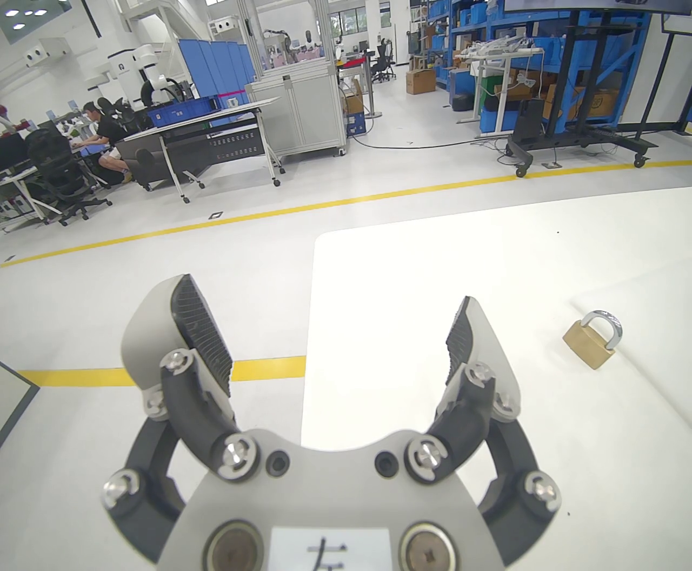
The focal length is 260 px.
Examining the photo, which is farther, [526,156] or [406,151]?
[406,151]

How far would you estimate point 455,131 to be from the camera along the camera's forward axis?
10.031ft

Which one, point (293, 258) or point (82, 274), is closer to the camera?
point (293, 258)

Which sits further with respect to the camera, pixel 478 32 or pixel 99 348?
pixel 478 32

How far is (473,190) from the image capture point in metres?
2.01

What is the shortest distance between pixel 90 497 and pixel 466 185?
2869mm

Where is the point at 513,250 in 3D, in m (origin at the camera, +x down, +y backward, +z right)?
(-0.056, -0.402, 0.281)

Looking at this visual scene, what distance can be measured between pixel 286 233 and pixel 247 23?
2.32m

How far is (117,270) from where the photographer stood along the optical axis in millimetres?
2080

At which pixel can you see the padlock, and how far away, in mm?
[589,346], 257 mm

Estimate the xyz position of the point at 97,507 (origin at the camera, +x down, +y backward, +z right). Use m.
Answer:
(0.856, -0.884, -0.926)

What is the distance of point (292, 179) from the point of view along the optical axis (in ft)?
9.18

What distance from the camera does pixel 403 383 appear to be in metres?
0.28

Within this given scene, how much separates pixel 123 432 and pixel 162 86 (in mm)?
3966

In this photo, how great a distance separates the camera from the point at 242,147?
275.4cm

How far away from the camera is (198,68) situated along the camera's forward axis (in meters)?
4.75

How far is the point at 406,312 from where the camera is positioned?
1.158ft

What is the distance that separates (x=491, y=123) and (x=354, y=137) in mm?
1662
